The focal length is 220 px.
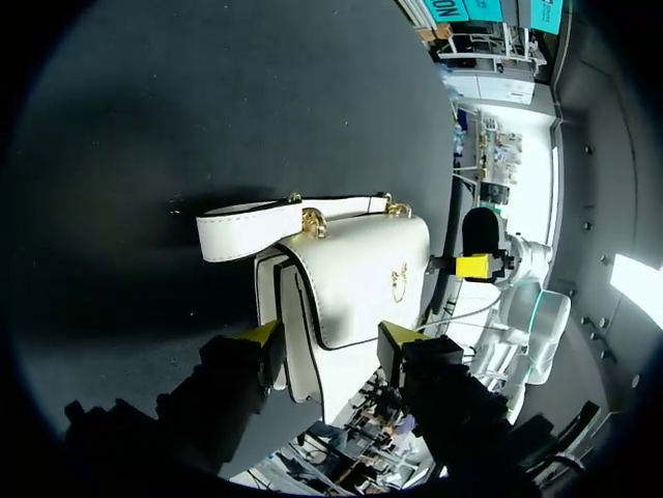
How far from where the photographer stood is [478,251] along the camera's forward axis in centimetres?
28.8

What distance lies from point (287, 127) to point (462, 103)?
195.39 inches

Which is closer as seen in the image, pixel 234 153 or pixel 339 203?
pixel 234 153

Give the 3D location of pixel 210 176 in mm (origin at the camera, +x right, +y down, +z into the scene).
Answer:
(-61, -36, 96)

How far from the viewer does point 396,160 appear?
0.25 m

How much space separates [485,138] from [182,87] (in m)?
5.21

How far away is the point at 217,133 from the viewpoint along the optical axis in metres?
0.09

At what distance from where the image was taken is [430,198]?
41.0 cm

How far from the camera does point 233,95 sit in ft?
0.30

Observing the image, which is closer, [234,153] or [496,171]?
[234,153]

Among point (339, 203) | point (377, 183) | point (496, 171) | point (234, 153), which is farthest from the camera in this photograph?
point (496, 171)

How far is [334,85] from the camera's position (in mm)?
145

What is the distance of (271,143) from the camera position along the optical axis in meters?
0.12

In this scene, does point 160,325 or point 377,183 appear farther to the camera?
point 377,183

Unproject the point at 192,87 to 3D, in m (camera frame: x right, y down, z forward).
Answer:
(-0.070, -0.080, 0.071)

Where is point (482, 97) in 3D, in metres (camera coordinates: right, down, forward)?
(2.931, -2.912, 2.723)

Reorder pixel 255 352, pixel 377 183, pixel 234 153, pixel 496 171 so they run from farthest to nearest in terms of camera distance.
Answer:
pixel 496 171 → pixel 377 183 → pixel 234 153 → pixel 255 352

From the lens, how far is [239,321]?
0.416ft

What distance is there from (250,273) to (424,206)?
0.35 m

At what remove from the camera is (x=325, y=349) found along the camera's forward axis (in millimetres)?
109

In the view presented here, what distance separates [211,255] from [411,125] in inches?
12.69

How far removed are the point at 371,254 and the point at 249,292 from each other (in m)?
0.08

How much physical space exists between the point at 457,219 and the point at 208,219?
1090 mm
